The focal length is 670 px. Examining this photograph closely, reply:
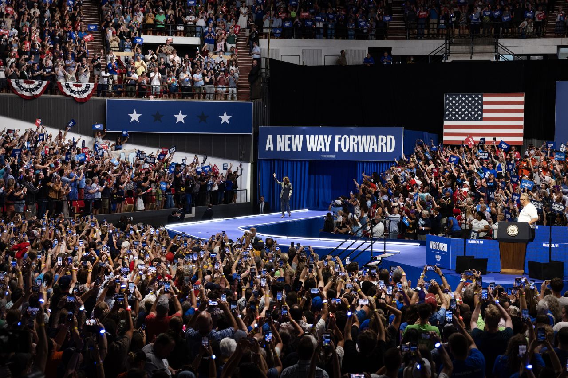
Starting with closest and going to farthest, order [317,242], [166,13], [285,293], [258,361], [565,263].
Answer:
[258,361]
[285,293]
[565,263]
[317,242]
[166,13]

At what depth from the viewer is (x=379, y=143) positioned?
25.0m

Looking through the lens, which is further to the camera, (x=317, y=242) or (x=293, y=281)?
(x=317, y=242)

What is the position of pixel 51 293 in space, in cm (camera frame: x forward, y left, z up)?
(830, 289, -129)

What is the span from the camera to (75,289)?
830cm

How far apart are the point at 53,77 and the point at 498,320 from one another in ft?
70.1

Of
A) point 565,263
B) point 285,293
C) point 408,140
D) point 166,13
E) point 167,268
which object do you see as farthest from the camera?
point 166,13

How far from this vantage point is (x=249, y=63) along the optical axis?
97.0 ft

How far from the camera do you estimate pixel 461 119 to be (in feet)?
86.3

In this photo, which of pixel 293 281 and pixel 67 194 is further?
pixel 67 194

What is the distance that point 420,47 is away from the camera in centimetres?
2995

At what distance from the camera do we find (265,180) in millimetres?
27281

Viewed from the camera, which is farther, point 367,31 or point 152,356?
point 367,31

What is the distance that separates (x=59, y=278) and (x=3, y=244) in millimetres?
4154

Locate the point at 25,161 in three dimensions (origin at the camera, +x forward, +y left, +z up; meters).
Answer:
(19.58, 7.56, 0.79)

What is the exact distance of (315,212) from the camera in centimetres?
2652

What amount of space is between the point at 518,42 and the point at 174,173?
1558cm

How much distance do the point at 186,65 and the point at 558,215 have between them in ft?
52.5

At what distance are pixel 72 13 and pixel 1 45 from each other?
4373mm

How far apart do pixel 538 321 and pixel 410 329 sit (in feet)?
4.17

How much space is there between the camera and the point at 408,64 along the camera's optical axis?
27.0m

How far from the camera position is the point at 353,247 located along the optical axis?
18000mm

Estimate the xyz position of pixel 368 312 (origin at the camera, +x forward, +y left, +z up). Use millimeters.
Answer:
(7469, -940, -1379)
